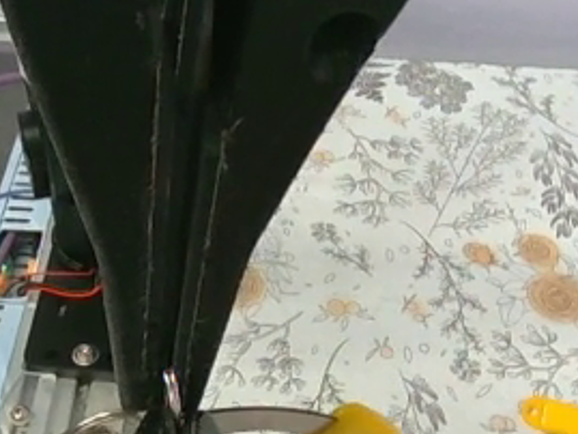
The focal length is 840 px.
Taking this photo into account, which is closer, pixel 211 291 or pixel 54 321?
pixel 211 291

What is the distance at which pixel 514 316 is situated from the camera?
20.65 inches

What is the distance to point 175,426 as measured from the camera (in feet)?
0.44

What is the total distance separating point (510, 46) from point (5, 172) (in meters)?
0.45

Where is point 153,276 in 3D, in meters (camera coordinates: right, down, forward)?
(-0.020, 0.009, 0.121)

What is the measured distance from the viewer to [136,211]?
11.1cm

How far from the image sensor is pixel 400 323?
51.3 cm

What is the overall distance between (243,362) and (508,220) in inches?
8.48

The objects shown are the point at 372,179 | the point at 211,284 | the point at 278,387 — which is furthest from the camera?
the point at 372,179

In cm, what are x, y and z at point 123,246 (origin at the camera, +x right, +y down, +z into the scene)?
(-2.3, 0.4, 11.5)

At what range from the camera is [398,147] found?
2.071 ft

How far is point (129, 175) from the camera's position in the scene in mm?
107

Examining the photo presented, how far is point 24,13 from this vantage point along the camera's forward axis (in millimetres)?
87

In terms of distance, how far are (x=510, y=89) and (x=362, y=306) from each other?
0.856ft

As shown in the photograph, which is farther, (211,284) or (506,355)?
(506,355)

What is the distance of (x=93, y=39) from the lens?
91mm

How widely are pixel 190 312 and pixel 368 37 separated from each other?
5.1 cm

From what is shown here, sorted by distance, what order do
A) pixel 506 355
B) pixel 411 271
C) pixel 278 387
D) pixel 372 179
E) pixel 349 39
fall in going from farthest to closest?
pixel 372 179
pixel 411 271
pixel 506 355
pixel 278 387
pixel 349 39

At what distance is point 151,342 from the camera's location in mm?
130

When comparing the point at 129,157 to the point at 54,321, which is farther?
the point at 54,321

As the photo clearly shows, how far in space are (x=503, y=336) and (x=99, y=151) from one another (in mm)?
443

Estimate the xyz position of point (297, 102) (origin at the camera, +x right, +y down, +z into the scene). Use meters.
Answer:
(0.001, -0.013, 0.103)

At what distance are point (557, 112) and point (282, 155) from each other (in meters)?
0.60
